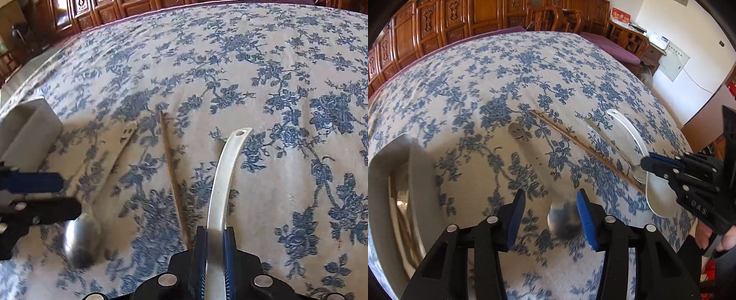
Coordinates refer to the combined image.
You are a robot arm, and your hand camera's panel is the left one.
The long white spoon seen at (227,164) has a depth from the camera of 138 millimeters.
Of the pair point (250,191) and the grey box seen at (25,133), the one farther out is the grey box seen at (25,133).
The grey box seen at (25,133) lies at a distance from the long white spoon seen at (227,164) of about 251 millimeters.
Point (173,202) is at a depth of 180 millimeters.
Weighing point (72,76) against point (134,178) for camera distance, the nearer is point (134,178).
The distance from the camera to point (40,177) is 178 millimeters.
